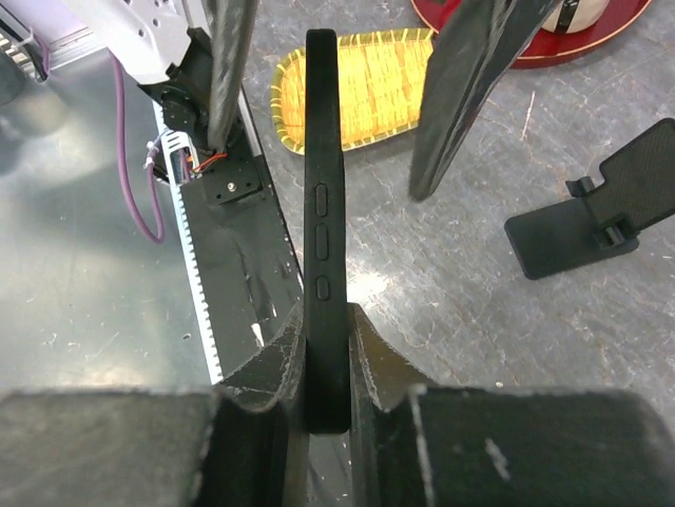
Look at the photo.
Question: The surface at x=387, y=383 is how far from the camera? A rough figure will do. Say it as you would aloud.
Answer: Eight centimetres

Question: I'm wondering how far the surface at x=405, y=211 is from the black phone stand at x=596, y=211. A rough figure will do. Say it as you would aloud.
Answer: Nineteen centimetres

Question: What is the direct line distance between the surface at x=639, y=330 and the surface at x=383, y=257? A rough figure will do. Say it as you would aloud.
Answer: Twenty-six centimetres

